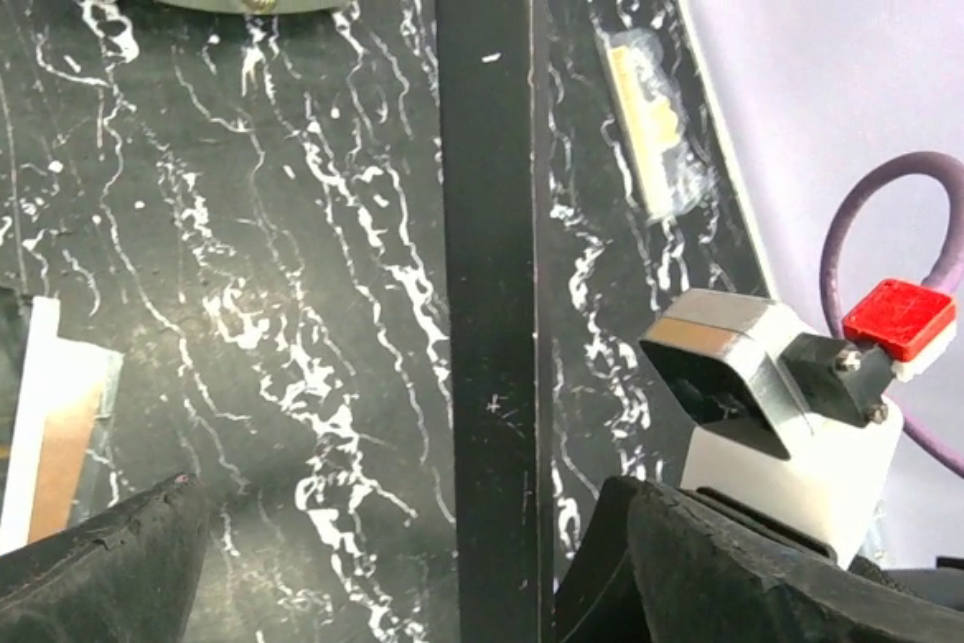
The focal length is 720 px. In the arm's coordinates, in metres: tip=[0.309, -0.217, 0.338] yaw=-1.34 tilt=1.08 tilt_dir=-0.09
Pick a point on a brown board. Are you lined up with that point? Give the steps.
Brown board: pixel (68, 437)
Where the gripper would land if lowered straight down: (146, 481)
Gap right in the image ≈ -0.044 m
Gap up in the image ≈ 0.025 m
Image right, in the arm's axes = (cos(yaw), sin(yaw)) = (cos(-1.34), sin(-1.34)) = (0.229, -0.973)
Image up, in the arm's axes = (-sin(yaw), cos(yaw)) = (0.973, 0.229)
Move = gap right * image right + gap up * image up = -0.044 * (0.229, -0.973) + 0.025 * (0.973, 0.229) = (0.014, 0.049) m
Goal = tip + move = (0.309, -0.217) + (0.014, 0.049) = (0.323, -0.168) m
Distance to move = sqrt(0.014^2 + 0.049^2) = 0.051 m
Lined up (within 0.02 m)? 0.051 >= 0.02, so no
